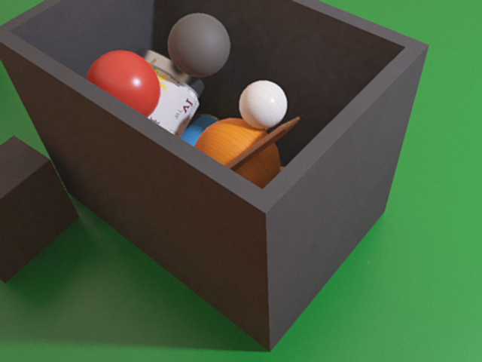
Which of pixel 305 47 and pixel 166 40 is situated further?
pixel 166 40

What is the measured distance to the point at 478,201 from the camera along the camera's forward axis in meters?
0.581

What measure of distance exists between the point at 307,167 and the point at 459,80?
18.00 inches

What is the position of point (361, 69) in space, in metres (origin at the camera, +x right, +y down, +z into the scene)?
(0.102, -0.095, 0.452)

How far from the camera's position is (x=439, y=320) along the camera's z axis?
49.9 centimetres

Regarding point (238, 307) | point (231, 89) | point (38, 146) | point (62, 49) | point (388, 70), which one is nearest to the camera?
point (388, 70)

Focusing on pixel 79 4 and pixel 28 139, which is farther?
pixel 28 139

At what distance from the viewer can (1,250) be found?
52.2 centimetres

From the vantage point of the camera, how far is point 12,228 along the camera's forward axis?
0.521 metres

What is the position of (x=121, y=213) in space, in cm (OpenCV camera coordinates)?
(-11.7, 3.1, 52.4)

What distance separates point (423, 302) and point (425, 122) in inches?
9.66

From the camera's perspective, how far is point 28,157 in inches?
20.58

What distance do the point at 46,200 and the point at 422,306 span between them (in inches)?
15.18

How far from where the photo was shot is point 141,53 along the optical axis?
0.511m

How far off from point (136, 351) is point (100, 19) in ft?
1.046

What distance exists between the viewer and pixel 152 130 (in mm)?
366

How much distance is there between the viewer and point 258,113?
1.465 feet

